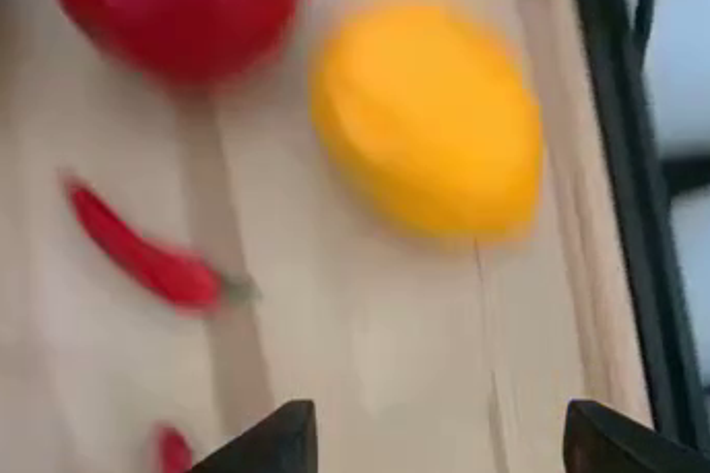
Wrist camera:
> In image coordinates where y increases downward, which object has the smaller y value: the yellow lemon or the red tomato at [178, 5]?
the red tomato
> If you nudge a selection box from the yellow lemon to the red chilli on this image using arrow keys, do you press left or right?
left
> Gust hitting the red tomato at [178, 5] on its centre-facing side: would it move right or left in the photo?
left
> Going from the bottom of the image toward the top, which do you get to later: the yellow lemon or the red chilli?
the yellow lemon
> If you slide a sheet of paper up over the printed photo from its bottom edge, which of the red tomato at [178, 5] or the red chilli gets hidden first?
the red chilli
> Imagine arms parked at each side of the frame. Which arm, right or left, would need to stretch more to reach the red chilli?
right
